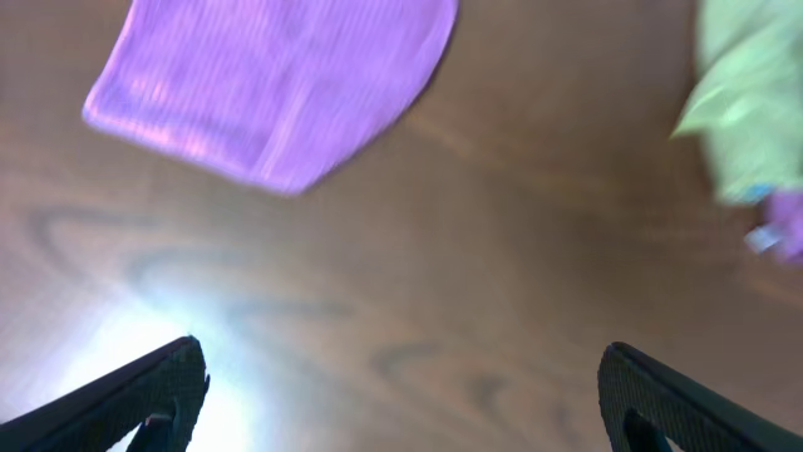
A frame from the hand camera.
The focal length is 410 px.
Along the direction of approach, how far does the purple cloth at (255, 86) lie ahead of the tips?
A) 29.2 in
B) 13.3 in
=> B
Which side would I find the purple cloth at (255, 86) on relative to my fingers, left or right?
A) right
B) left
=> B
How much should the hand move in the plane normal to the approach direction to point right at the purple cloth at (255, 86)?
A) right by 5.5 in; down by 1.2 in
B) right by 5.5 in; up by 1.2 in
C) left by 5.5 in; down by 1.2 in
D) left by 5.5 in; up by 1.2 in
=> D
